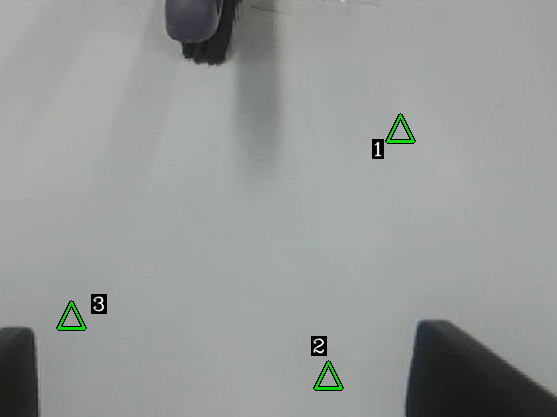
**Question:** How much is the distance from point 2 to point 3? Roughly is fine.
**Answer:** ~12 centimeters

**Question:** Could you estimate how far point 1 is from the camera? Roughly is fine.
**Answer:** ~46 centimeters

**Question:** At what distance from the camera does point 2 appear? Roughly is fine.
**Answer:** ~36 centimeters

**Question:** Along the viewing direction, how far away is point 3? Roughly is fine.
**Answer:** ~37 centimeters

